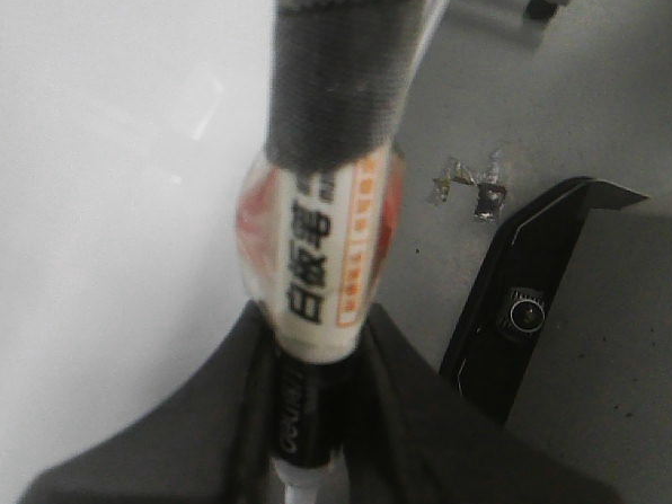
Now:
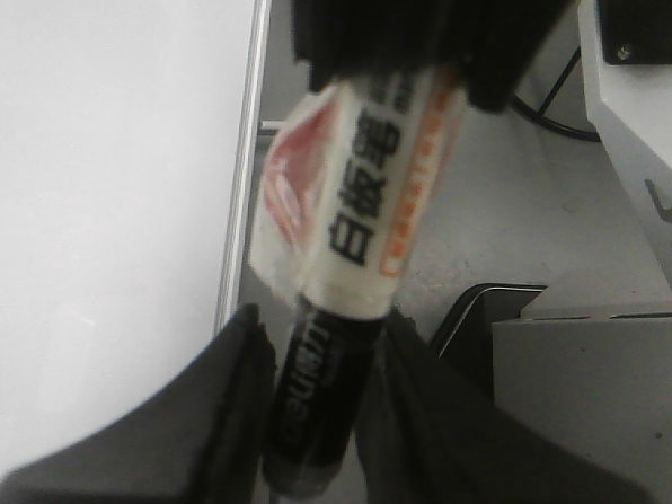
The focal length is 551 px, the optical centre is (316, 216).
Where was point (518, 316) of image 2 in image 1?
[618, 209]
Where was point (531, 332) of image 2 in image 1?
[635, 220]
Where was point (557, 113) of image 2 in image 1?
out of view
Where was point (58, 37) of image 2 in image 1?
out of view
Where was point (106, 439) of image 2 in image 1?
on the gripper
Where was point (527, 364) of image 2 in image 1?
[617, 248]
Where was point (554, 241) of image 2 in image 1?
out of view
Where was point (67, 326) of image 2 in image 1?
hidden
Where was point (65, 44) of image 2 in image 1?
out of view
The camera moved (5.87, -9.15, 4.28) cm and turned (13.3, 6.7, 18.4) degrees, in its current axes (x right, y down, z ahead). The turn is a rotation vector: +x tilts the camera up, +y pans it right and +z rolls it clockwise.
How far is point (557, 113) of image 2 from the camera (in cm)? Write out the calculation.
In image 1: out of view, so can't triangulate
Depth by eye ~ 118.2 cm
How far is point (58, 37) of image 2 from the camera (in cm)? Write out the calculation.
In image 1: out of view, so can't triangulate
Depth by eye ~ 30.9 cm
